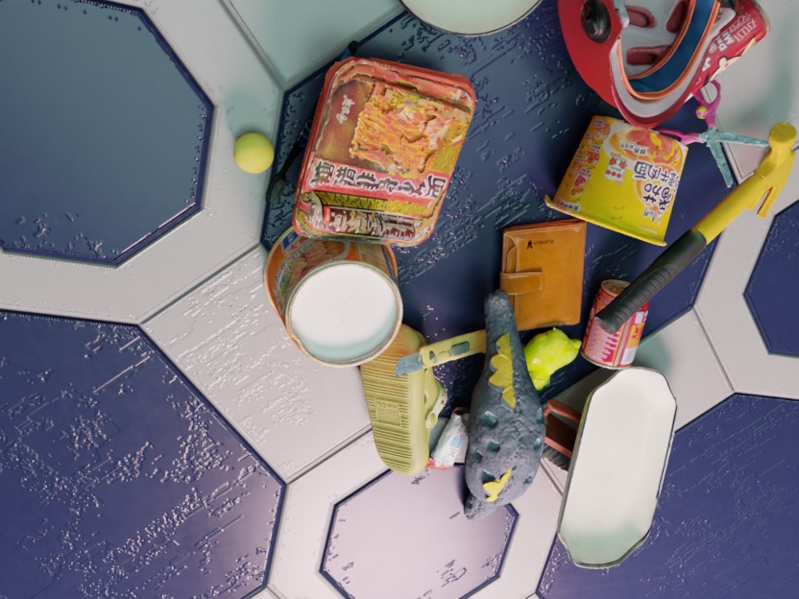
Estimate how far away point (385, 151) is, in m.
0.844
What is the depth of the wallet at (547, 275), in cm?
104.1
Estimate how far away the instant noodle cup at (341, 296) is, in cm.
94.4
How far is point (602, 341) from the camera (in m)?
1.042
